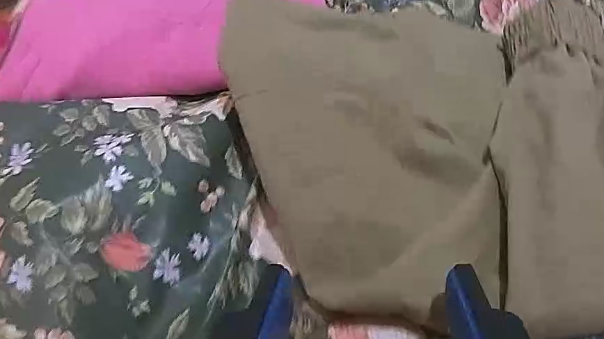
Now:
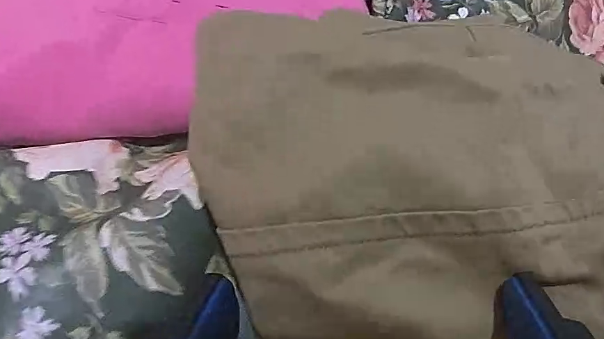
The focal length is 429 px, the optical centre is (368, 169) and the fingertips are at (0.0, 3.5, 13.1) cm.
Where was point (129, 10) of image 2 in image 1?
[173, 20]
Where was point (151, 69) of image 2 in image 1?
[189, 53]
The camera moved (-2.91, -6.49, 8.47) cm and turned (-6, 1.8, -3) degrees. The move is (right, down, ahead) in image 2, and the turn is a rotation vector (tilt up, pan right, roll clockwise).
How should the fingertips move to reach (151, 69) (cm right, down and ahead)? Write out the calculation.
In image 1: (189, 53)
Lens distortion: too large to triangulate
Depth ~ 14.9 cm
Right of the camera ~ -8.5 cm
Down from the camera ~ -3.9 cm
Offset = (right, down, depth) - fingertips = (-8.5, -3.9, 14.9) - (0.0, 3.5, 13.1) = (-8.5, -7.4, 1.8) cm
Between the fingers? no
